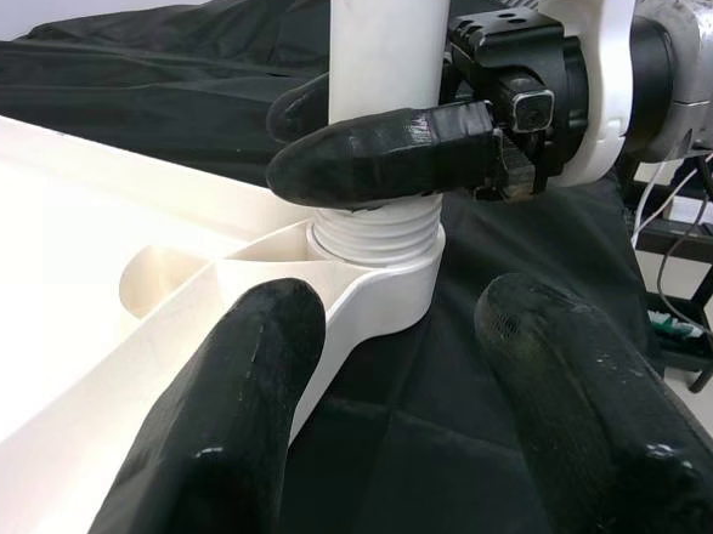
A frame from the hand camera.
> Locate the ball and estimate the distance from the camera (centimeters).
I can't find the ball in this picture.
> Camera distance of the surface at (532, 29) (centimeters)? Tell me briefly.
It's about 13.1 centimeters away.
> Distance from the surface at (221, 397) to the surface at (400, 294) (centimeters)? Tell me briefly.
About 14.7 centimeters, straight-line.
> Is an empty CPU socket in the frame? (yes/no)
no
